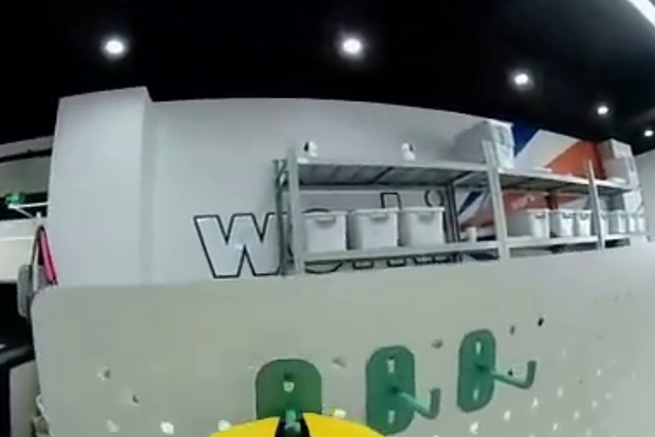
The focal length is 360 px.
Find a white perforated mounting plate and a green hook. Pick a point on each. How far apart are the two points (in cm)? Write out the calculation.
White perforated mounting plate: at (549, 394), depth: about 16.9 cm
Green hook: at (287, 387), depth: about 12.5 cm
Difference across the image: about 17.1 cm
Depth difference = 16.9 - 12.5 = 4.4 cm
Straight-line distance = sqrt(difference across the image^2 + depth difference^2) = sqrt(17.1^2 + 4.4^2) = 17.7 cm
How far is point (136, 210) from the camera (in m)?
2.23
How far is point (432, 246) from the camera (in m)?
2.19
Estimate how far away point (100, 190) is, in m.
2.20
